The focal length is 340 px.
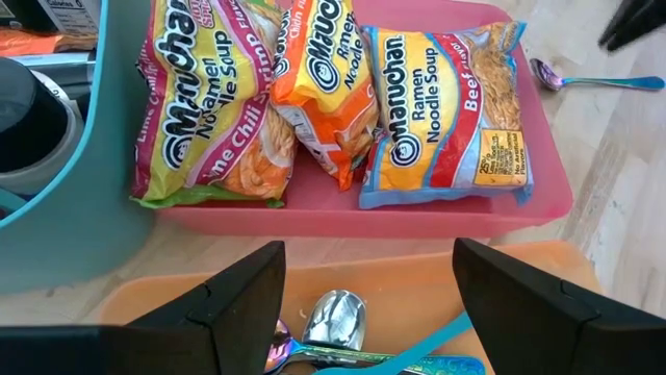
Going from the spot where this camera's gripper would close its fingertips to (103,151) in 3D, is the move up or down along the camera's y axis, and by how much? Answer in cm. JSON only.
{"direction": "up", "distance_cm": 3.5}

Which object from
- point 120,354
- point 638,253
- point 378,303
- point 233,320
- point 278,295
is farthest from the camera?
point 638,253

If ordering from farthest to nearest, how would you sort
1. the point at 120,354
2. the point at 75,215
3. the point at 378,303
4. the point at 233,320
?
the point at 378,303, the point at 75,215, the point at 233,320, the point at 120,354

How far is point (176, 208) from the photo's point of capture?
168 millimetres

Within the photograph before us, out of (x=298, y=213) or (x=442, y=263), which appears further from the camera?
(x=442, y=263)

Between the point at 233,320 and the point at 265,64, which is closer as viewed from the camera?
the point at 233,320

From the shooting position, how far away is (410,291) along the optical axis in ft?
0.756

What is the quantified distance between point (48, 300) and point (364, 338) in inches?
7.70

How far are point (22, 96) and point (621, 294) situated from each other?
0.385 meters

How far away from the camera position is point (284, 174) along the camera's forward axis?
22.7 cm

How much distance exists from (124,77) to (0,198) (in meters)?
0.146

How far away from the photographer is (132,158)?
0.169 meters

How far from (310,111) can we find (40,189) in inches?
5.50

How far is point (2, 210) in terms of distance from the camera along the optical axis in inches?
8.25

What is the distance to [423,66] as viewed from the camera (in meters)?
0.227

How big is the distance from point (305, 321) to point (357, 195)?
98 mm

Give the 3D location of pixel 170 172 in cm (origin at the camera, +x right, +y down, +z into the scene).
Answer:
(-8.3, -0.9, 16.7)

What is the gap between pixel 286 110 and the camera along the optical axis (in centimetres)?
20.2

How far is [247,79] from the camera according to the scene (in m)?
0.177

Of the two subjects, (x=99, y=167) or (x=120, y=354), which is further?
(x=99, y=167)

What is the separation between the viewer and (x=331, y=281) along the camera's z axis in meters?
0.204

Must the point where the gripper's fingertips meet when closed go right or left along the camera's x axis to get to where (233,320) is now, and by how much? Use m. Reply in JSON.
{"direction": "left", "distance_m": 0.031}

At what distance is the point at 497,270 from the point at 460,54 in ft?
0.617

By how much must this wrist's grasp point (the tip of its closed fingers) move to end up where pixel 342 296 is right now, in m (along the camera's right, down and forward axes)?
(-0.006, 0.045, 0.094)

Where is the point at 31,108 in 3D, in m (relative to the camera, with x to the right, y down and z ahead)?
(-0.120, -0.032, 0.131)

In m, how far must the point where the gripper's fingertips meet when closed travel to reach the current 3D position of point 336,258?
0.131

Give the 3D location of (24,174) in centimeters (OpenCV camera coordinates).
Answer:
(-13.5, -0.7, 14.5)
